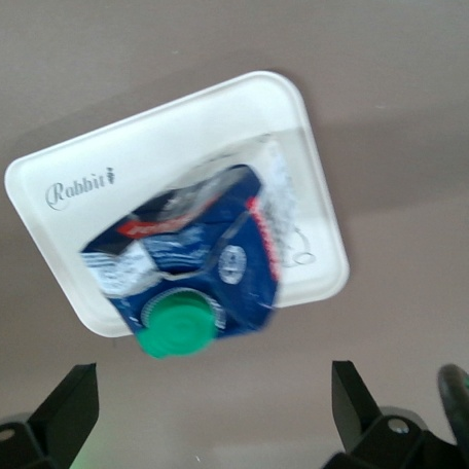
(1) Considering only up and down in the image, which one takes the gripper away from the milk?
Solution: Down.
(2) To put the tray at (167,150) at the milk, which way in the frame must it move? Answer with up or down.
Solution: Down.
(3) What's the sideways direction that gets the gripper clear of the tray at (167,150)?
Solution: Right.
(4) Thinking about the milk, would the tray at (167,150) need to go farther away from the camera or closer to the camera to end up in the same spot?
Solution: Closer.
